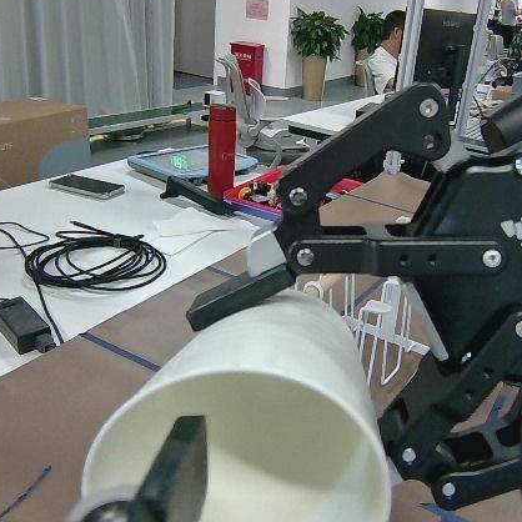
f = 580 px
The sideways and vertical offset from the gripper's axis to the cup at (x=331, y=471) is 1.1 cm to the left and 3.4 cm down.
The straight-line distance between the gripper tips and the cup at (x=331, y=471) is 5.3 cm.
